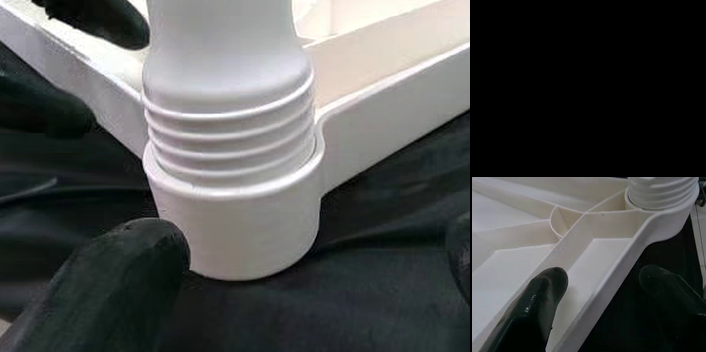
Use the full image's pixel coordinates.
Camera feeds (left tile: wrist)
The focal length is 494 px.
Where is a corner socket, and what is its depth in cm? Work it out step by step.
Pixel: (230, 205)
Endpoints: (143, 91), (313, 83)
Span in pixels = √((313 − 143)² + (91 − 83)²) = 170 px
Real span ≈ 4.7 cm
Depth = focal length × real span / span in pixels = 494 × 4.7 / 170 = 13.7 cm
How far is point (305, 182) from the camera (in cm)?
14.9
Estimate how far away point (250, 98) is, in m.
0.126
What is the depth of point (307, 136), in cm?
14.6
